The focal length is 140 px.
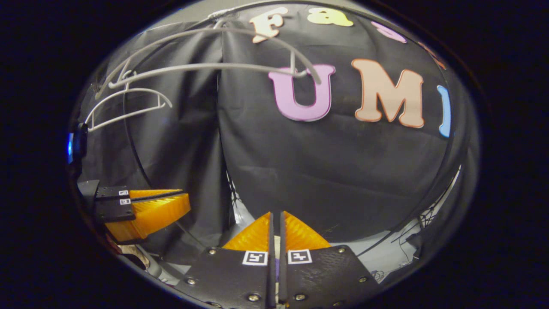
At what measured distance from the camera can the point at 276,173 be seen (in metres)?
0.735

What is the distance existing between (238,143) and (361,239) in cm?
113.3

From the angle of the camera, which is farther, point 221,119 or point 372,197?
point 221,119

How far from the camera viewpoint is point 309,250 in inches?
2.55

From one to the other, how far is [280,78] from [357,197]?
30.02 inches

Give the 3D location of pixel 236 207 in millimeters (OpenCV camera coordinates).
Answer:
(-333, 467, 1047)

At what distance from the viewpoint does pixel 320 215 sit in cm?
71.8

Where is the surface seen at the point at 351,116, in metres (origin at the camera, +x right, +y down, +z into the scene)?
(0.309, -0.190, 0.469)

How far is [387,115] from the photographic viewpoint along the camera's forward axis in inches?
15.01

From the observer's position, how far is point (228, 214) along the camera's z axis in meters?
0.902

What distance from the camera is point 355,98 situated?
424 mm

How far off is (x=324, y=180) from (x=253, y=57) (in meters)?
0.829

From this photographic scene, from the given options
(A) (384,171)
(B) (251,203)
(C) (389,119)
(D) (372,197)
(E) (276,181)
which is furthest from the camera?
(B) (251,203)

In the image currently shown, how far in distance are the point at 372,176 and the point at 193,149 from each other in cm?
90.7

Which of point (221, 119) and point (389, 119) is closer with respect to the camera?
point (389, 119)

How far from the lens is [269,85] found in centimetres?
57.5

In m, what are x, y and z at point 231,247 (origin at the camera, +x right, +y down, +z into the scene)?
(-0.032, 0.073, 0.074)

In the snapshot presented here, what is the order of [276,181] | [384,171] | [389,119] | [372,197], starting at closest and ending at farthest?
1. [389,119]
2. [384,171]
3. [372,197]
4. [276,181]

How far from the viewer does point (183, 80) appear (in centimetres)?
44.8

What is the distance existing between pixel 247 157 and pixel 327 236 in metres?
0.835

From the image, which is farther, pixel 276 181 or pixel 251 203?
pixel 251 203

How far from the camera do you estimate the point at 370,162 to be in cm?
50.0

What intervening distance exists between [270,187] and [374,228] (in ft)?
2.499
